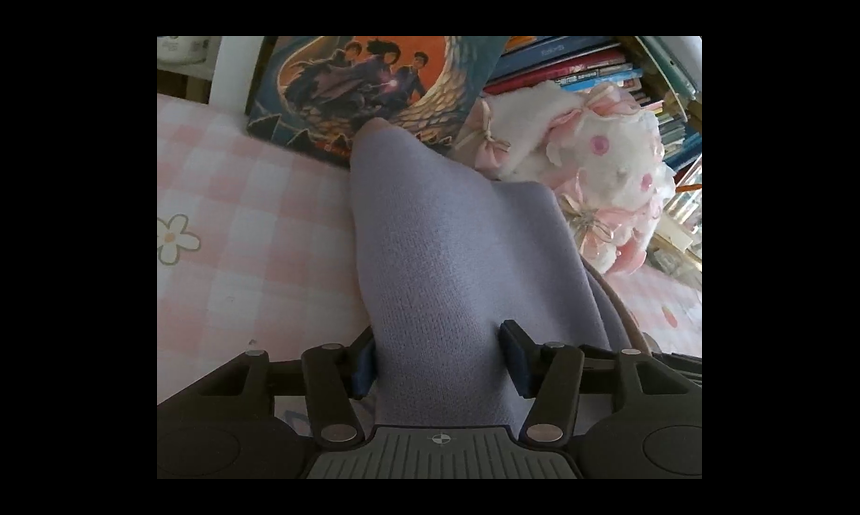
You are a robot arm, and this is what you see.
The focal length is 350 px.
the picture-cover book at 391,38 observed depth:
8.4 in
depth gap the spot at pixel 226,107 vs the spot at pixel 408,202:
3.2 in
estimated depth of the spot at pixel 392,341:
4.9 in
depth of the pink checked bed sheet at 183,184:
7.1 in
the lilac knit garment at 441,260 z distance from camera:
5.7 in
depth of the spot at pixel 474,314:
5.3 in
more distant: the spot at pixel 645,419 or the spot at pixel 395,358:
The spot at pixel 395,358
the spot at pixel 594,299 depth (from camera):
7.9 in
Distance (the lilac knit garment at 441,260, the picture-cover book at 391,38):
6.8 in
